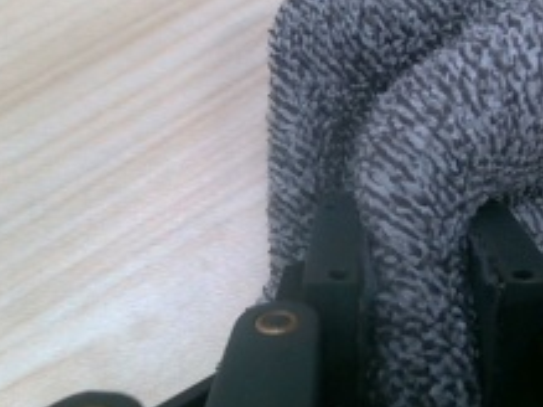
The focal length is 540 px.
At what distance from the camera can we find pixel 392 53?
87mm

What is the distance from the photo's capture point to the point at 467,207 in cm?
7.6

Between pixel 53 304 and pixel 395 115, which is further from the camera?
pixel 53 304

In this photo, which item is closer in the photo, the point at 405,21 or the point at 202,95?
the point at 405,21

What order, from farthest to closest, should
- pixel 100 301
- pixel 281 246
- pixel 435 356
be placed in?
pixel 100 301
pixel 281 246
pixel 435 356

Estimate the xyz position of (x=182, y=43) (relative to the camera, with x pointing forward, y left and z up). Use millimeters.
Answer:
(145, 22, 42)

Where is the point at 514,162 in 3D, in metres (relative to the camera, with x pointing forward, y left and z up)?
(0.076, -0.036, 0.006)

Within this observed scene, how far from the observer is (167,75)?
0.469ft

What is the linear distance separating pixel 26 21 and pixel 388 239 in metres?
0.121

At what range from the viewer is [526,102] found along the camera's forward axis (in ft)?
0.240

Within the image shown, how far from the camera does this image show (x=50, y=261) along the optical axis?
0.439 feet

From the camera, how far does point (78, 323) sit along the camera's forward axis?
0.129 meters

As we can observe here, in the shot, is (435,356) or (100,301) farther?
(100,301)

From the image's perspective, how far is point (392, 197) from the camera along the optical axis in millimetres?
75

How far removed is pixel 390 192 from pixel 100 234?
0.269ft

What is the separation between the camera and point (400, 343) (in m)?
0.073

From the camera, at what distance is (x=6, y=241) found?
13.6 centimetres

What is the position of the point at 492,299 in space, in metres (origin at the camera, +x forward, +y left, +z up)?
(0.067, -0.029, -0.012)

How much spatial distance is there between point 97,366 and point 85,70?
73 mm

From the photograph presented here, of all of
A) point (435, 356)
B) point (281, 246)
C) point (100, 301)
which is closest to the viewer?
point (435, 356)
